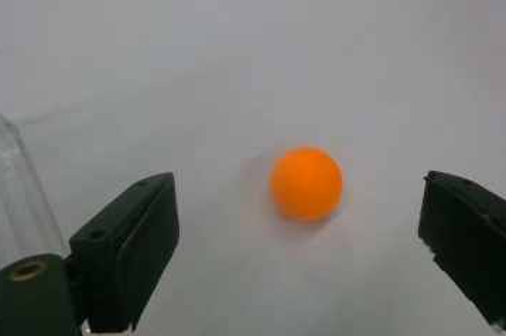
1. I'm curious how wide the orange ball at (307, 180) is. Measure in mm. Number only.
38
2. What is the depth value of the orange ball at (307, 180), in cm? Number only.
15.4
